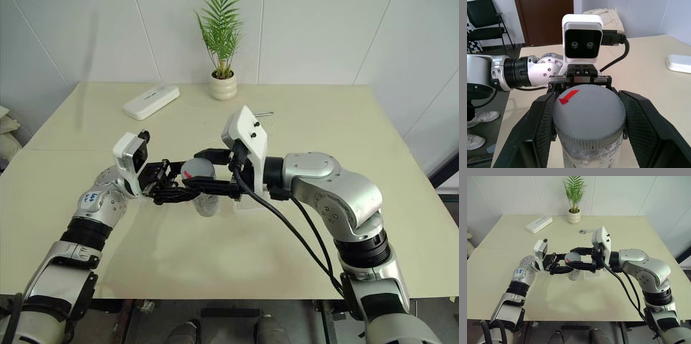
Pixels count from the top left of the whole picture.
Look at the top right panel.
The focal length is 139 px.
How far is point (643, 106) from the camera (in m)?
0.069
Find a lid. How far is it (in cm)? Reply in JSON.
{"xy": [587, 115], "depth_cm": 8.4}
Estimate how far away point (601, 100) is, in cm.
9.4
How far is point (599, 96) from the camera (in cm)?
9.7
